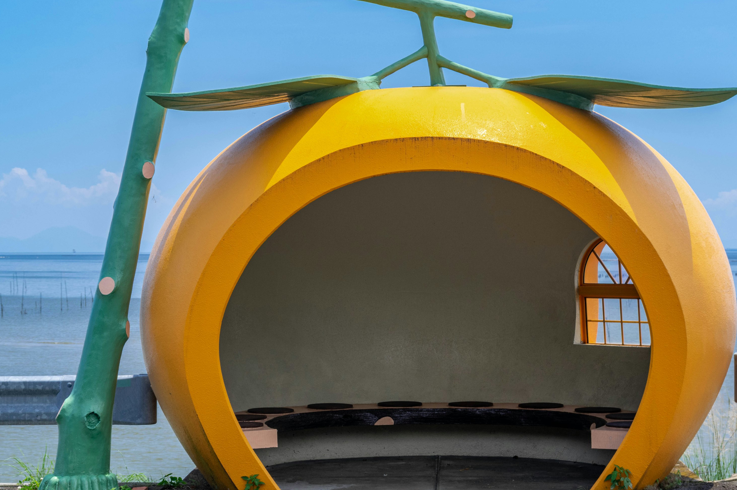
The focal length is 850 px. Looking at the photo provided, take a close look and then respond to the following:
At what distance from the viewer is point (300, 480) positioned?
24.8 ft

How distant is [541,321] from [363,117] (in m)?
4.00

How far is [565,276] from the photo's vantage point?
30.2 ft

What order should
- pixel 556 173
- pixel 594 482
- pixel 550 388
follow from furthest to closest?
pixel 550 388 > pixel 594 482 > pixel 556 173

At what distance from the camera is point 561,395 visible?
9.05m

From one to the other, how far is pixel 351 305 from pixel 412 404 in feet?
4.06

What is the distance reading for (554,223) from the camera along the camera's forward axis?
901 centimetres

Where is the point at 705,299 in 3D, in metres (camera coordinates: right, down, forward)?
(2.43, 0.39, 6.11)

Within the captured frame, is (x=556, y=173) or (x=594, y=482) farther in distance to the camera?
(x=594, y=482)

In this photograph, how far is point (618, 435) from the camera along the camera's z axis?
6874mm

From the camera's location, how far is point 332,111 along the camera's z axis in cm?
638

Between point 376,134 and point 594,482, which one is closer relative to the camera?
point 376,134

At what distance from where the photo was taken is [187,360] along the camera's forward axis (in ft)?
19.8

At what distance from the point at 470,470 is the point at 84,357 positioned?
358 centimetres

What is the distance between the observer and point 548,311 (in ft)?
30.3

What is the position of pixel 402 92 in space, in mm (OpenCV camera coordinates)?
(263, -1168, 6493)

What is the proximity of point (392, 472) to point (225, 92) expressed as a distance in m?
3.82

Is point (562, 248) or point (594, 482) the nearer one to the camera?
point (594, 482)

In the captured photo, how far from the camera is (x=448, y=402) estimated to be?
9.18 meters

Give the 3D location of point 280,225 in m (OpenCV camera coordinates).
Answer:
(-0.76, -0.17, 7.38)

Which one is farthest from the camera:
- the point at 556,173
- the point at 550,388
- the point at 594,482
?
the point at 550,388

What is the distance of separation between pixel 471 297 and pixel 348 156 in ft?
12.4

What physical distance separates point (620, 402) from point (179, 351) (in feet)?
15.6
